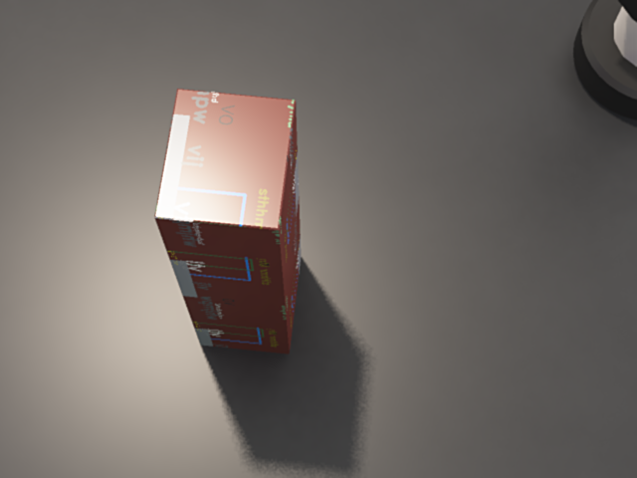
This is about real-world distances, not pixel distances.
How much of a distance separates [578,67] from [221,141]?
0.36 meters

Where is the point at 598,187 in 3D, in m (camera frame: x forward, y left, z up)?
(0.772, -0.200, 0.037)

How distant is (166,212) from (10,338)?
0.857ft

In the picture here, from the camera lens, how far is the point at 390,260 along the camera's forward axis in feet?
2.46

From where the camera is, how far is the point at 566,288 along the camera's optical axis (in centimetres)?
74.4

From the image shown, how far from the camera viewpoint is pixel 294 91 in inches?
31.50

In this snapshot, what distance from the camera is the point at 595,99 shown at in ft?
2.60

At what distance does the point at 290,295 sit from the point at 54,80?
0.27 metres

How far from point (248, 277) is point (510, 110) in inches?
11.69

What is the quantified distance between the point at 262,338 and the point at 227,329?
0.03 m

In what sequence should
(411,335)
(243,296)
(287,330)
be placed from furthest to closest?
(411,335), (287,330), (243,296)

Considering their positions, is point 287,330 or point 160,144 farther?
point 160,144

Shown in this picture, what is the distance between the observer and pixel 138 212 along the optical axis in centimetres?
76.4

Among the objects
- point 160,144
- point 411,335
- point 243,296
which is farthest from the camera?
point 160,144

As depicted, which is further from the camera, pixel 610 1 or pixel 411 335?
pixel 610 1

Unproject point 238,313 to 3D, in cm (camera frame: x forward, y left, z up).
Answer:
(65.1, 4.8, -4.5)

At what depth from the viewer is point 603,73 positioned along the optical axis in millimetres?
768

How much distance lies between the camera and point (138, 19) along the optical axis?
0.82m

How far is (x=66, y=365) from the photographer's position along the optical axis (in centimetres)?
72.3

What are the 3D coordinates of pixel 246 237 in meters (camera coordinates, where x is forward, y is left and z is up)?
(0.532, 0.036, 0.001)

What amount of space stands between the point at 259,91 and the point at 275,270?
0.26 m

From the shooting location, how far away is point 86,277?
0.75 metres

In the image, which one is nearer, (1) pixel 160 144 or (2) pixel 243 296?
(2) pixel 243 296
